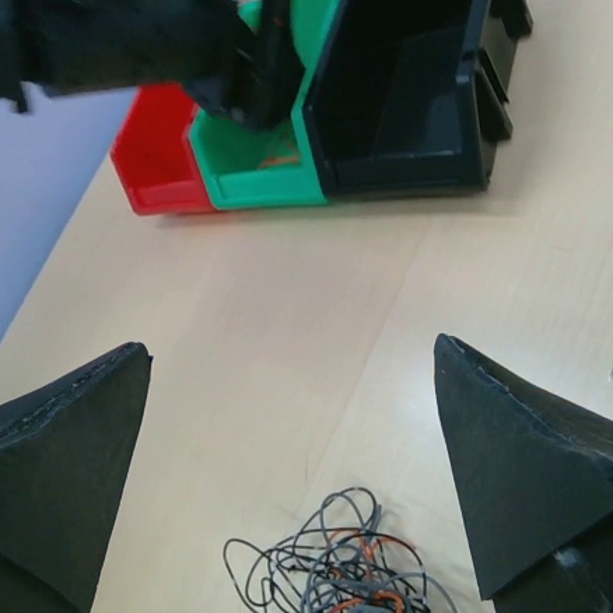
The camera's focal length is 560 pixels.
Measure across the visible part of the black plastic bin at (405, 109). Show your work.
Real span ≈ 12.6 cm
Edges: (318, 69), (511, 69)
Apparent span = 511 - 318 = 193 px
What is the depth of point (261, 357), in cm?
40.8
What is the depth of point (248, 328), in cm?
42.9
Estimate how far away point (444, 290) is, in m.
0.343
